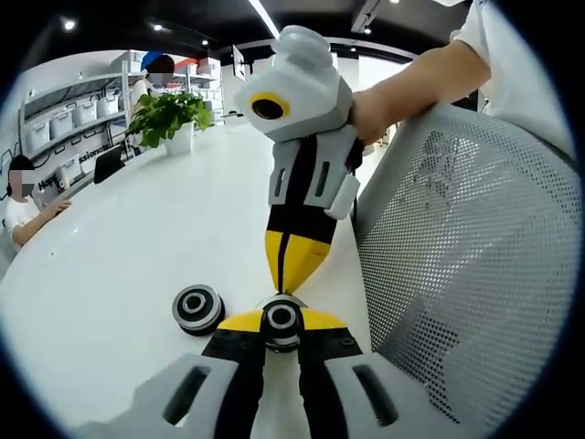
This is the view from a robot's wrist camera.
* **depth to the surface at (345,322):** 133 mm
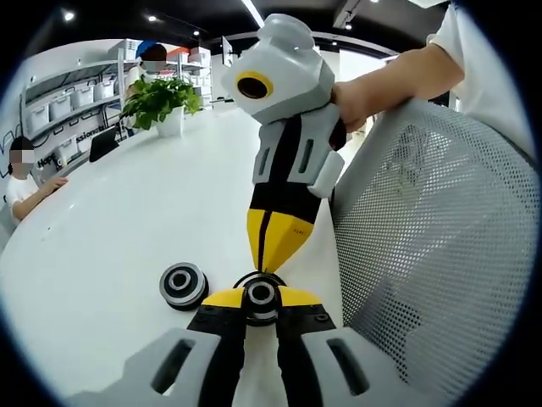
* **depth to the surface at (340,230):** 209 mm
